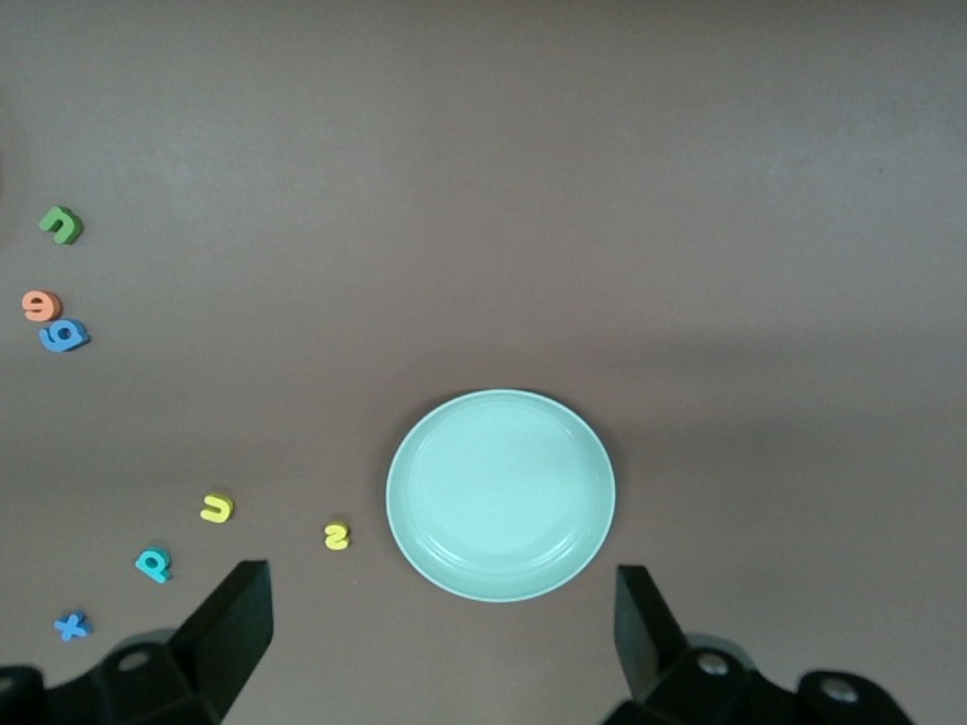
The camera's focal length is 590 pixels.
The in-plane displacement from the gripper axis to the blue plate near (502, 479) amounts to 3 centimeters to the right and 8 centimeters down.
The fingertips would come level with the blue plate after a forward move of 35 centimeters.
